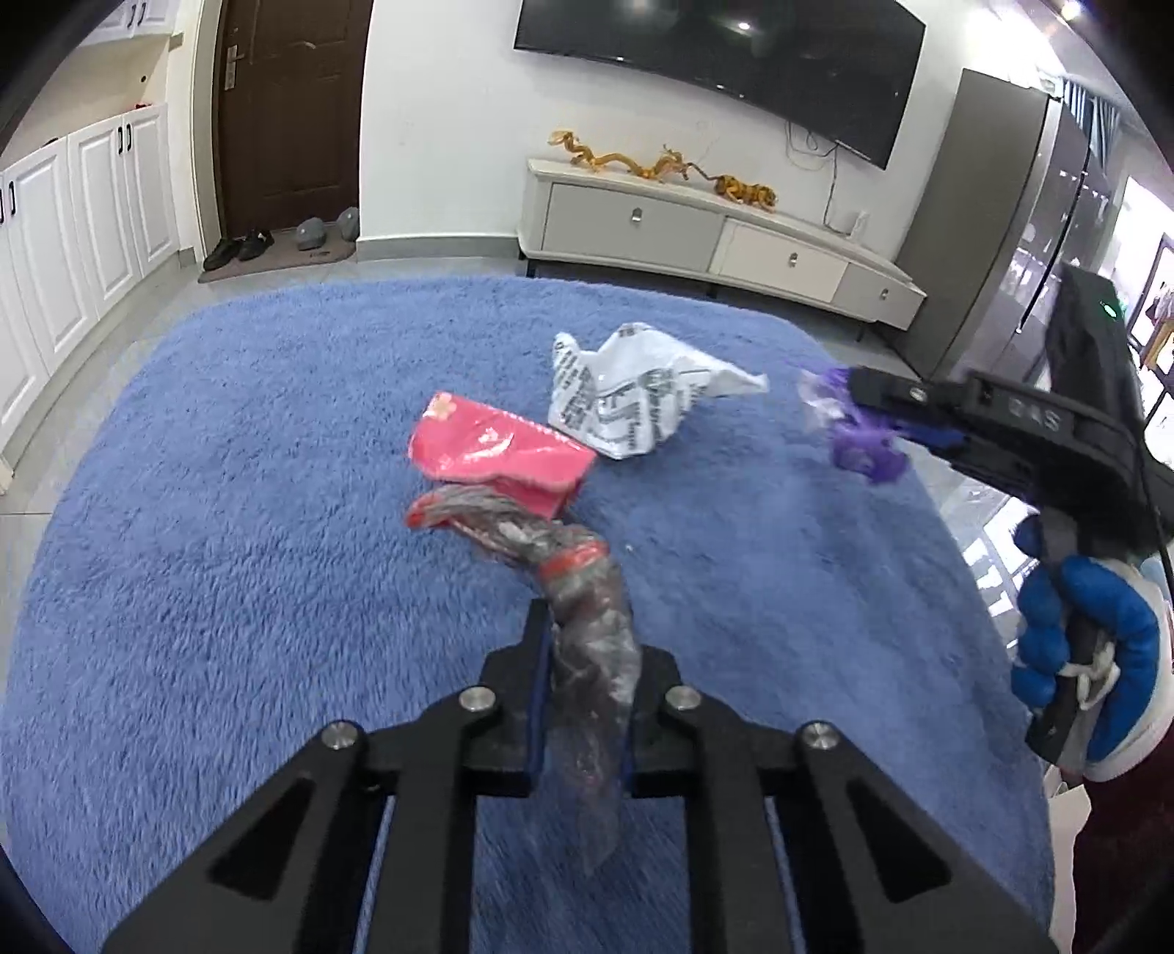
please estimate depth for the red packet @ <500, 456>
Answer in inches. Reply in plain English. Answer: 6.1 in.
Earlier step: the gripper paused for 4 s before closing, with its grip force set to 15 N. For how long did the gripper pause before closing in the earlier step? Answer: 4 s
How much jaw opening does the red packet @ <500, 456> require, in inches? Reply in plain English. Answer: Around 1.1 in across.
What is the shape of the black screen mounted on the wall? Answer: The screen is rectangular.
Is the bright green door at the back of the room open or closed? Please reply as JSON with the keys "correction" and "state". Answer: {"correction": "The door is dark brown, not bright green.", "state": "closed"}
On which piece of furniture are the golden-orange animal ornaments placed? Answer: On the low drawer cabinet
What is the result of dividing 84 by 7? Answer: Dividing 84 by 7 gives 12.
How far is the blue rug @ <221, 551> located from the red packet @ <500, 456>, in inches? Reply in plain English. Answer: It's about 5.2 in.
